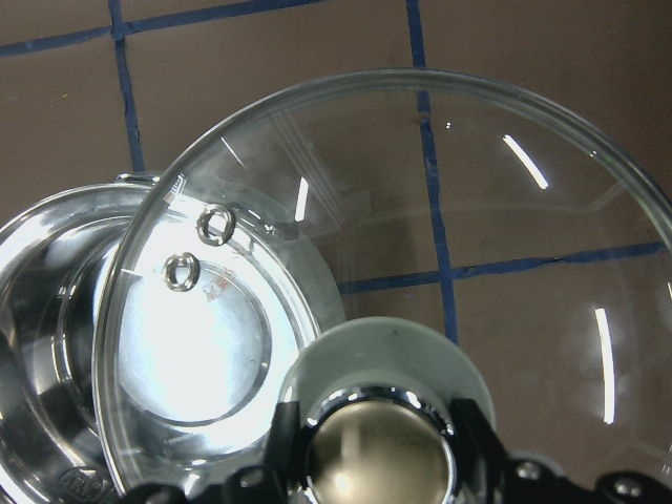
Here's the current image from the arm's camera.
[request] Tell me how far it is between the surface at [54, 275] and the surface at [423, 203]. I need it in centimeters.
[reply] 28.2 cm
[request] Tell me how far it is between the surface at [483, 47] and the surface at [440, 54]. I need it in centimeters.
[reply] 3.4 cm
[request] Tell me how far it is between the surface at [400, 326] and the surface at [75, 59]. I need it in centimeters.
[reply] 39.3 cm
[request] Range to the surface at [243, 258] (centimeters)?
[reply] 24.1 cm
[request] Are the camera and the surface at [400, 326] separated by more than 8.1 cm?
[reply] yes
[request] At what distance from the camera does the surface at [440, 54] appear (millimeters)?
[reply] 390 mm
